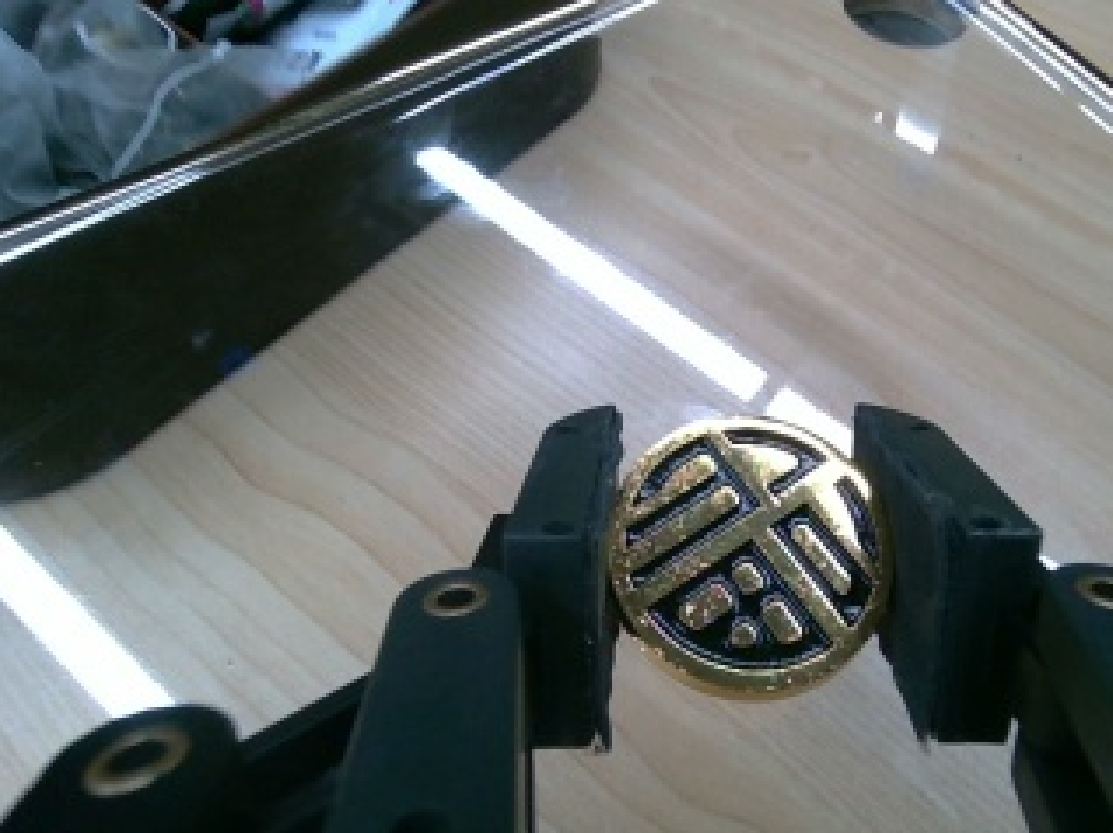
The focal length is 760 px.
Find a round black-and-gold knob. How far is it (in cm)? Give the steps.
Pixel: (747, 561)
Opposite edges: (747, 421), (747, 694)
Size in pixels = 694 - 421 = 273 px
Actual size ≈ 3.1 cm
Distance = focal length * actual size / size in pixels = 760 * 3.1 / 273 = 8.6 cm
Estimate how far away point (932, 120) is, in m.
0.270
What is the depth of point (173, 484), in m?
0.195
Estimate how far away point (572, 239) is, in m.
0.238
